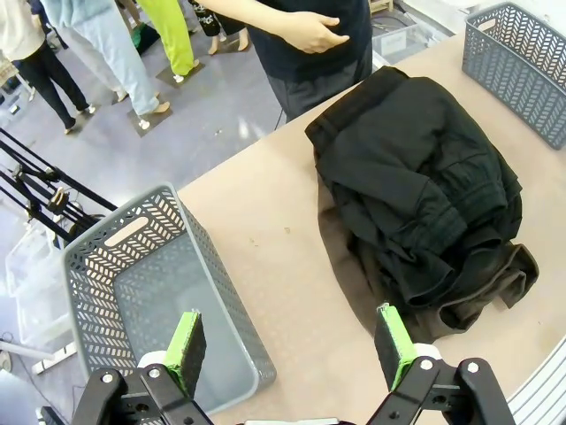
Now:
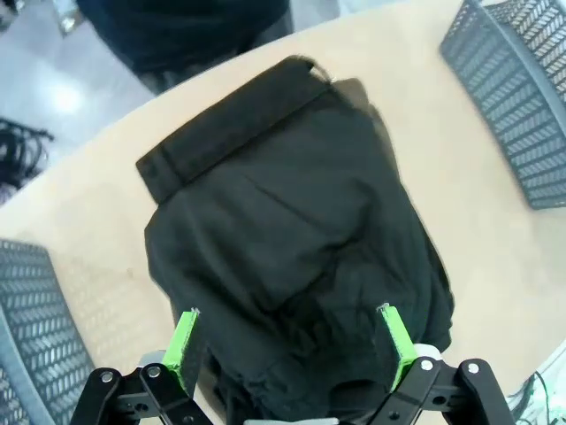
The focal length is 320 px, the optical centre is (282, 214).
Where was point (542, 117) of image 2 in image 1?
[531, 77]
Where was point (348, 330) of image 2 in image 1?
[458, 176]
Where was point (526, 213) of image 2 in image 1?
[551, 152]
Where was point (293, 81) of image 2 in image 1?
[389, 75]
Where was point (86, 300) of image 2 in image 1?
[244, 257]
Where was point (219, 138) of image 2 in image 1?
[357, 105]
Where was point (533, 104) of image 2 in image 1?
[523, 72]
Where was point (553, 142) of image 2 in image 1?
[543, 90]
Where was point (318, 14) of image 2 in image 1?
hidden
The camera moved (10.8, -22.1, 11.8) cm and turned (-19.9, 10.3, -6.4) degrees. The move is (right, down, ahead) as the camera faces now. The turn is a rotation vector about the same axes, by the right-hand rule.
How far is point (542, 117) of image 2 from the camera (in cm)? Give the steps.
Match in image 1: (531, 77)
Lens distortion: too large to triangulate
Depth ≈ 25.9 cm
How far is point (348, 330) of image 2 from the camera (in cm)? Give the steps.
Match in image 1: (458, 176)
Lens distortion: too large to triangulate
Depth ≈ 21.1 cm
